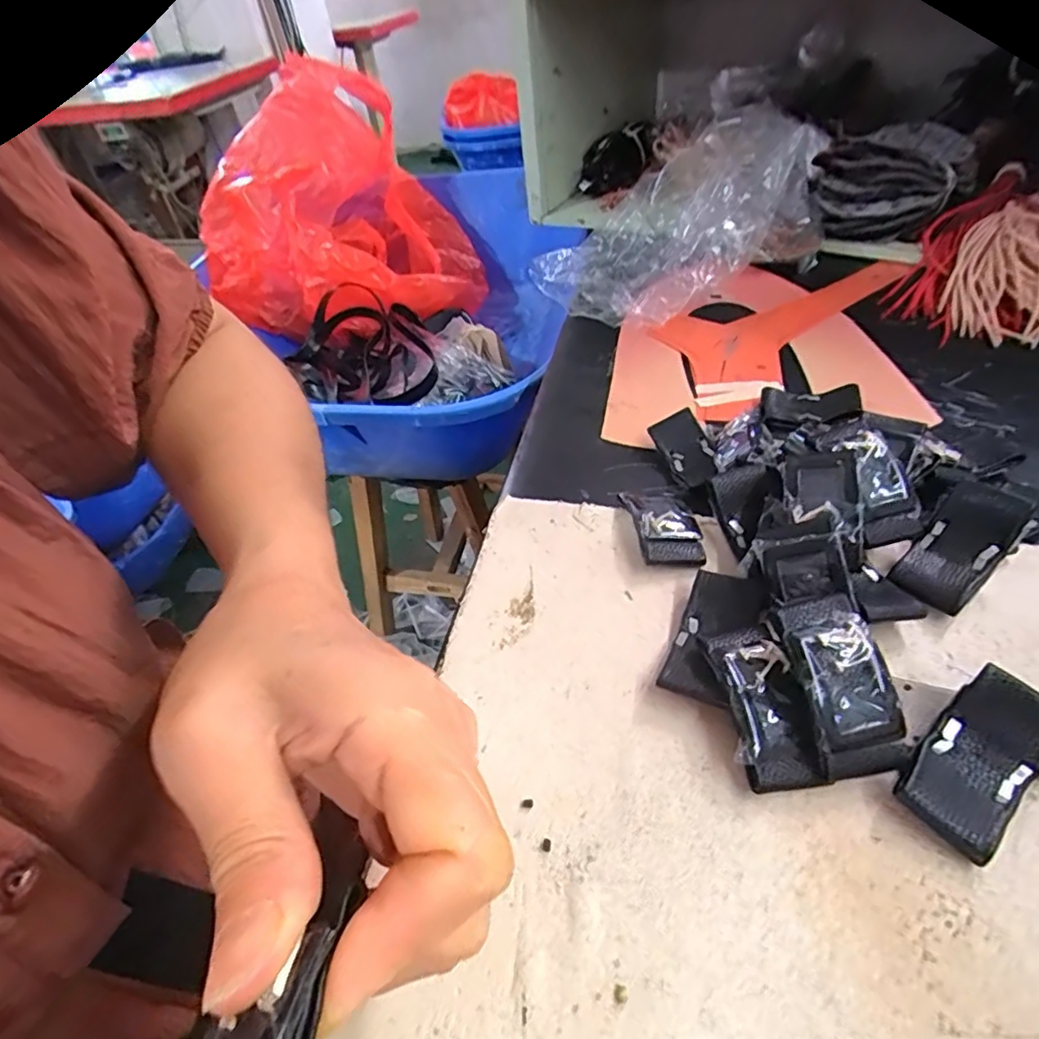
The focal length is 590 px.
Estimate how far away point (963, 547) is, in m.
0.247
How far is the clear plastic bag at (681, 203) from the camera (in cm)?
48.6
